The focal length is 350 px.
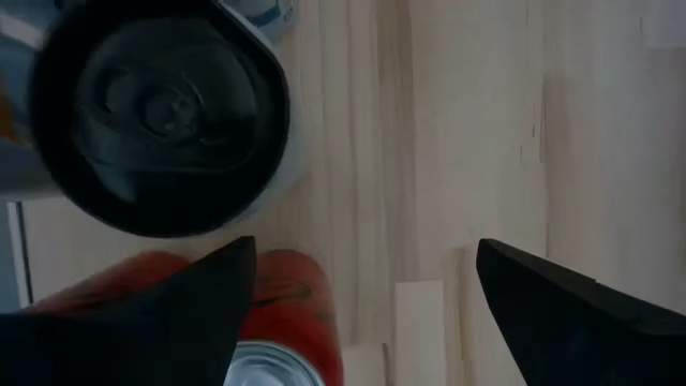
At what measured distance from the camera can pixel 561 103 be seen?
28.9cm

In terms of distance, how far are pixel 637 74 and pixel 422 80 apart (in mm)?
188

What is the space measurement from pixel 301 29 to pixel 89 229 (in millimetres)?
193

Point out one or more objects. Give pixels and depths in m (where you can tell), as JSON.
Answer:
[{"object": "red can", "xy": [285, 311], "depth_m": 0.129}, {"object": "black-lidded can", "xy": [161, 107]}]

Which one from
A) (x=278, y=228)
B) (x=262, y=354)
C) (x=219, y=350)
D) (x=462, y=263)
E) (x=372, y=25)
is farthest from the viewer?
(x=462, y=263)

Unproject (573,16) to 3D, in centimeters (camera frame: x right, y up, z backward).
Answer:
(19.0, 14.9, -28.5)

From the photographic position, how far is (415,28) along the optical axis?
27.4cm

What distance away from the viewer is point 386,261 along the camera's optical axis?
28.5 centimetres

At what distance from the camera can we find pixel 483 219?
0.290m

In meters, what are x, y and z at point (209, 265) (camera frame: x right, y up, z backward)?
(-0.031, -0.016, -0.079)

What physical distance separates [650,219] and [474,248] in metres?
0.164

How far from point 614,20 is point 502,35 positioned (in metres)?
0.100

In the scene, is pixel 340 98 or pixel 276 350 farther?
pixel 340 98

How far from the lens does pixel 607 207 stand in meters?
0.300

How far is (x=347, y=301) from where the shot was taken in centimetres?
28.5

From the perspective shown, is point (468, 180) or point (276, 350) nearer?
point (276, 350)

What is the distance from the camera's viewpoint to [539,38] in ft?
0.930

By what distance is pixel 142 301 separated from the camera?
6.2 centimetres
